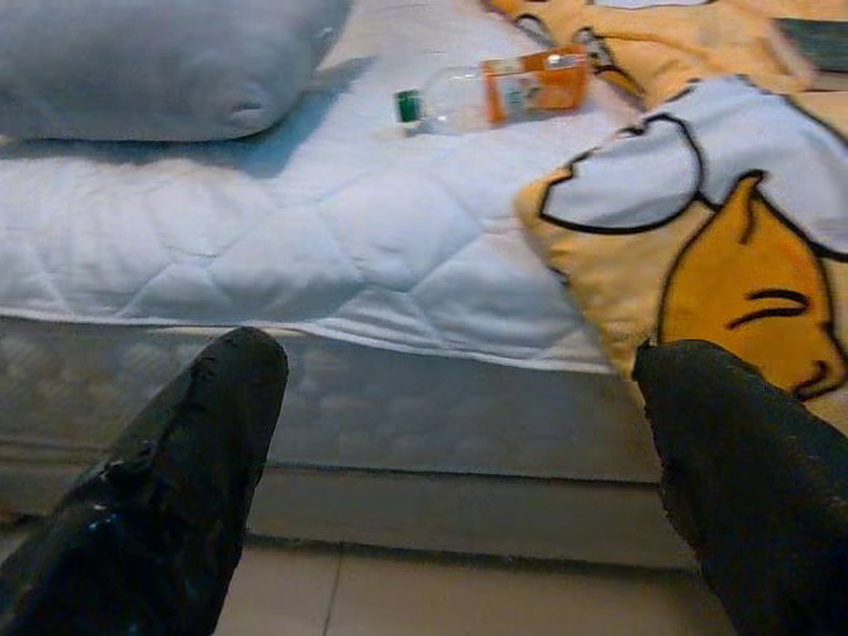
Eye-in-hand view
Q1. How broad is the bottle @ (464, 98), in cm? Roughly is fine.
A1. About 5 cm

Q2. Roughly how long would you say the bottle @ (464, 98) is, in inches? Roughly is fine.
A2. About 7 in

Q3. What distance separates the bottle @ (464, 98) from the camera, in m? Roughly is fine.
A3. About 0.49 m

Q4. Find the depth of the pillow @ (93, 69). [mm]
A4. About 488 mm

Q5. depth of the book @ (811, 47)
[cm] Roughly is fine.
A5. About 42 cm

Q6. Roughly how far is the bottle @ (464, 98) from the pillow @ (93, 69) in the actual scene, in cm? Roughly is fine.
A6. About 34 cm

